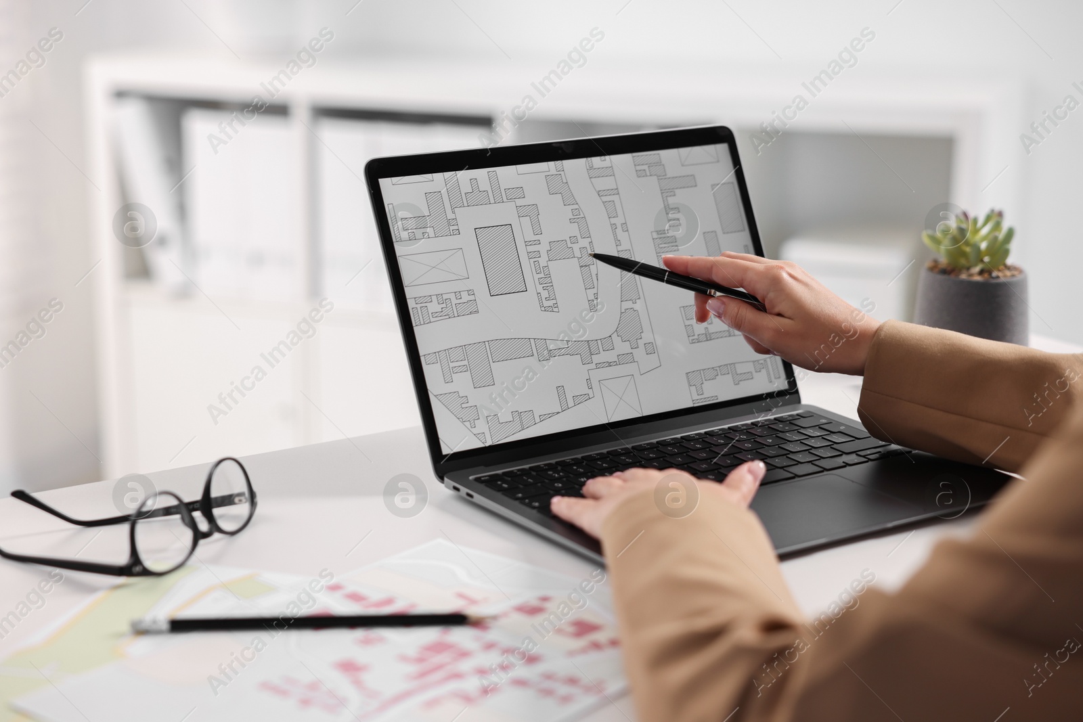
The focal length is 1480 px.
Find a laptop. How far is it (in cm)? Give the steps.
Position in the image: (616, 342)
Edge pixels: (365, 173), (954, 515)
Apparent size = √((954 − 365)² + (515 − 173)²) = 681 px
Actual size ≈ 43.5 cm
Depth = focal length × actual size ÷ apparent size = 1480 × 43.5 ÷ 681 = 94.5 cm
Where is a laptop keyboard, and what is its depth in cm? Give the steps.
Position in the image: (706, 457)
Edge pixels: (476, 480), (904, 450)
Apparent size = √((904 − 476)² + (480 − 450)²) = 429 px
Actual size ≈ 26.8 cm
Depth = focal length × actual size ÷ apparent size = 1480 × 26.8 ÷ 429 = 92.5 cm
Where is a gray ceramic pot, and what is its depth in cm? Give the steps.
Position in the image: (975, 306)
Edge pixels: (918, 296), (1028, 315)
Apparent size = √((1028 − 918)² + (315 − 296)²) = 112 px
Actual size ≈ 8.6 cm
Depth = focal length × actual size ÷ apparent size = 1480 × 8.6 ÷ 112 = 113.6 cm
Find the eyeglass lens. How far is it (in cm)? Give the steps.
Position in the image: (162, 535)
Edge pixels: (156, 494), (168, 570)
Apparent size = √((168 − 156)² + (570 − 494)²) = 77 px
Actual size ≈ 4.4 cm
Depth = focal length × actual size ÷ apparent size = 1480 × 4.4 ÷ 77 = 84.6 cm
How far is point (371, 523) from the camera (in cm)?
85.4
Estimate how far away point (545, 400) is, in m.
0.937
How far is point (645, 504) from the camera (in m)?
0.738
